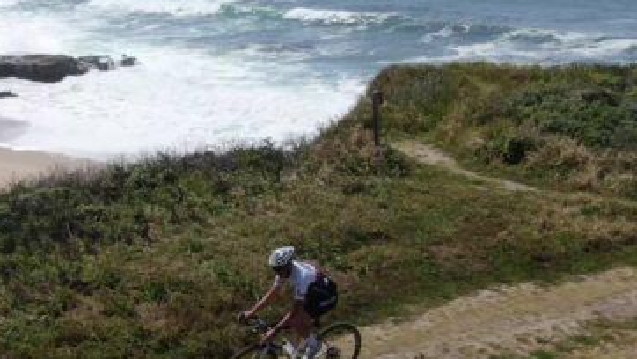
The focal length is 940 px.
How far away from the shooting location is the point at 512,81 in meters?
28.3

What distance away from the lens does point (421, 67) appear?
1176 inches

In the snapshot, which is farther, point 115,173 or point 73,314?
point 115,173

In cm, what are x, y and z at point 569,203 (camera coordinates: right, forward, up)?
(518, 1964, -49)

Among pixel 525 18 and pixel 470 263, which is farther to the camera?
pixel 525 18

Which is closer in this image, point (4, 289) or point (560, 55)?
point (4, 289)

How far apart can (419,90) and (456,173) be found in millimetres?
5938

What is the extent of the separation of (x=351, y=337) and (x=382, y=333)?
1.02 metres

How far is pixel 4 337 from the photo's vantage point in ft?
43.5

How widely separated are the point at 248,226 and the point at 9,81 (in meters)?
35.4

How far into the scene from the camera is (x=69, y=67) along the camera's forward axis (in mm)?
50178

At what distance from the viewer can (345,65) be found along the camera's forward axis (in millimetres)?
53327

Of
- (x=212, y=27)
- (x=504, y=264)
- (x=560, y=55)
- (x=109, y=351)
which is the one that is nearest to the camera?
(x=109, y=351)

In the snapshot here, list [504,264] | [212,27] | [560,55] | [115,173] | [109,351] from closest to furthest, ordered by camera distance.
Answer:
1. [109,351]
2. [504,264]
3. [115,173]
4. [560,55]
5. [212,27]

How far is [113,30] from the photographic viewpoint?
69870mm

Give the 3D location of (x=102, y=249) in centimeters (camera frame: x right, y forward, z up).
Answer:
(-380, 1634, -123)

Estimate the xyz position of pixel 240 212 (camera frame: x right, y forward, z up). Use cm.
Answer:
(-155, 1845, -64)

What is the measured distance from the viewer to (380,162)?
21.8 meters

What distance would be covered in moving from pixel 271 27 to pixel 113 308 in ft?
183

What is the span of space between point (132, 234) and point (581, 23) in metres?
56.9

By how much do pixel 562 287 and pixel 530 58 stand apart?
135 feet

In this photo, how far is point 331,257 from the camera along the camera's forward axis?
53.7 feet

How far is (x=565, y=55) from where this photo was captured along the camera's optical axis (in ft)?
183
